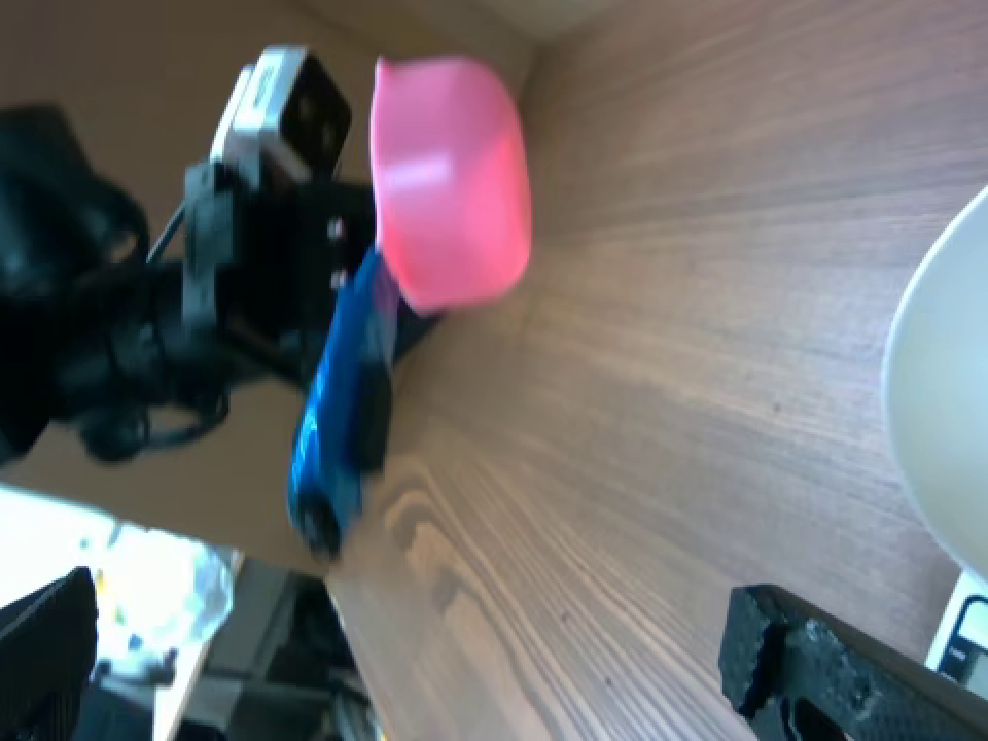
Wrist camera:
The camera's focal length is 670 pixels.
Q1. With x growing to the right, is centre_x minus the white bowl at (984, 381)'s x less than zero?
A1. Yes.

Q2. Suppose the right side of the image were blacked out. Would the part of the white bowl at (984, 381) be hidden?
A2. Yes.

